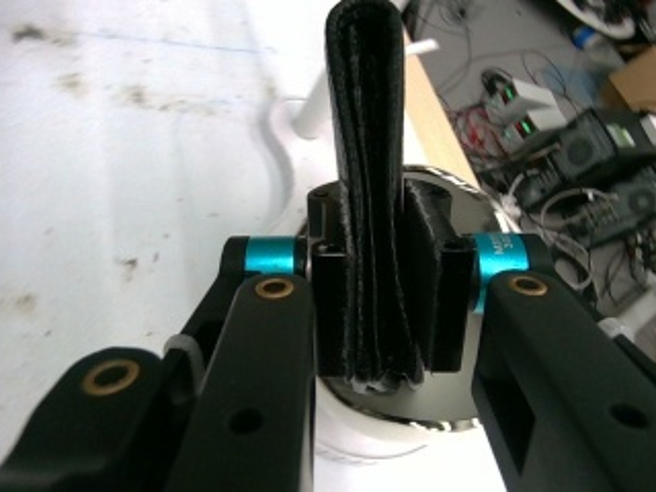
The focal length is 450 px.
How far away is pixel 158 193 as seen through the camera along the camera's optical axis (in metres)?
0.27

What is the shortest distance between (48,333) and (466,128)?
1661 mm

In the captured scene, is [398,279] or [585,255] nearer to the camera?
[398,279]

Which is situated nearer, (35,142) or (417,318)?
(417,318)

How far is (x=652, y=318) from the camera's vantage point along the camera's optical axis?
1.56 m

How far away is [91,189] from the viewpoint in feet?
0.84

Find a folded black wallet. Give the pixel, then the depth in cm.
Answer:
(372,154), 9.2 cm

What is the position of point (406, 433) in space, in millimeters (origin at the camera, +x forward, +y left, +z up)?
(186, -33, -79)

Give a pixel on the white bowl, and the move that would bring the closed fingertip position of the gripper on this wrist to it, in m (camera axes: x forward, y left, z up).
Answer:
(388,425), offset (0.069, -0.013, -0.067)

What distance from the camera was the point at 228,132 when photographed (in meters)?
0.31

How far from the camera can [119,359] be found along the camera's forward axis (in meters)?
0.06

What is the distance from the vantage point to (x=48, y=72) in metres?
0.28

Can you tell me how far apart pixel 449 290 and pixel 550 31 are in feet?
9.28

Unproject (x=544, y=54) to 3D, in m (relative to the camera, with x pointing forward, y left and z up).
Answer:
(2.224, -1.102, 0.976)

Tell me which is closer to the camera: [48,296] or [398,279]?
[398,279]

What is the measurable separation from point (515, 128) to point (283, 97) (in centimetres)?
146.2

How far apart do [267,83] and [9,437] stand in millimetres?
276

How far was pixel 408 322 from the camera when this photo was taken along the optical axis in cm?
9.7

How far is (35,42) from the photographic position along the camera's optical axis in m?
0.28
